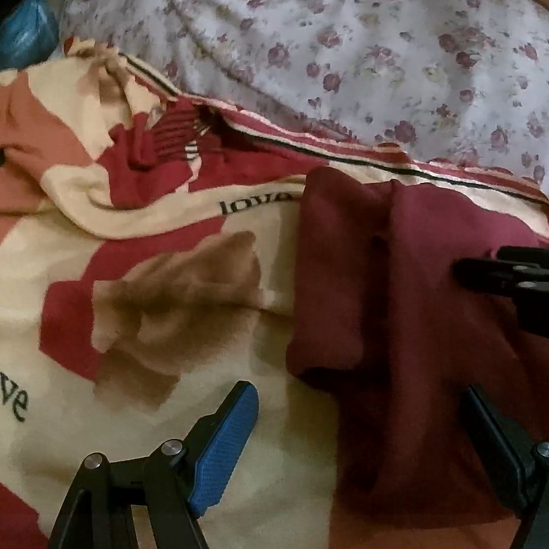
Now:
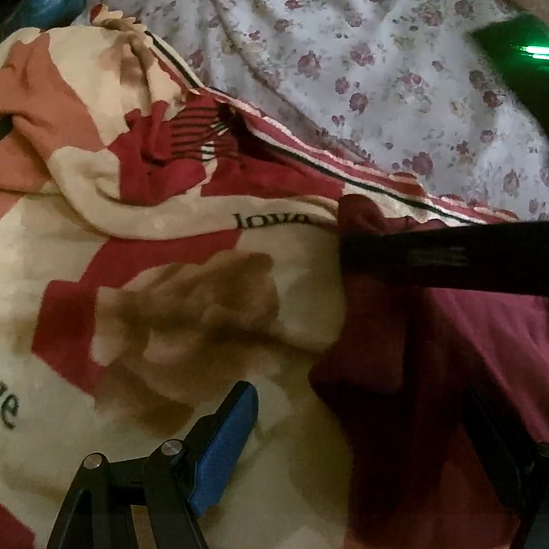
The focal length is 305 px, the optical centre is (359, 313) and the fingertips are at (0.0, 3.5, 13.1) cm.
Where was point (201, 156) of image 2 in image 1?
[185, 156]
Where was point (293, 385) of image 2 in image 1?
[275, 349]
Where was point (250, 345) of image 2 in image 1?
[232, 313]
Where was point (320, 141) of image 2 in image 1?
[301, 126]
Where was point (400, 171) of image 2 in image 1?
[384, 142]
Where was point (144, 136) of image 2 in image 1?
[129, 146]
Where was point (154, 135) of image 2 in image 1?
[138, 143]
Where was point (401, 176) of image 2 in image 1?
[385, 147]
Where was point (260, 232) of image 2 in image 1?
[244, 214]
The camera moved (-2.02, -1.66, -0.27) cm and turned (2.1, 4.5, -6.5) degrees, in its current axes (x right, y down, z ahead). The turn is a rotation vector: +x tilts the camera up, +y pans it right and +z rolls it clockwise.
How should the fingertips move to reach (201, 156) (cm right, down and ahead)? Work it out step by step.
Same point in image 1: (185, 156)
Lens distortion: too large to triangulate
Depth by eye ~ 20.7 cm
Right of the camera ~ -13.4 cm
Down from the camera ~ -13.2 cm
From the fingertips = (right, down, depth) - fingertips = (-13.4, -13.2, 20.7) - (0.0, 3.5, 13.1) = (-13.4, -16.7, 7.6) cm
Would the fingertips close on that exact spot? no
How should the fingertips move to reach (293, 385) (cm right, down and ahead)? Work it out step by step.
Same point in image 1: (275, 349)
Lens distortion: small
With the camera's turn undone = (275, 349) rotated by (-2.1, -4.5, 6.5) degrees = (244, 350)
Shift in x = 244 - 293 = -49 px
Pixels from centre = 244 - 359 = -115 px
Depth = (focal length * move right - pixels from centre * move ahead) / shift = (305 * (-2.02) - (-115) * (-0.27)) / (-49) = (-616.1 - 31.05) / (-49) = -647.15 / (-49) = 13.2 cm
Right of the camera ~ -3.0 cm
Down from the camera ~ 3.2 cm
From the fingertips = (right, down, depth) - fingertips = (-3.0, 3.2, 13.2) - (0.0, 3.5, 13.1) = (-3.0, -0.3, 0.1) cm
Would the fingertips close on that exact spot? maybe
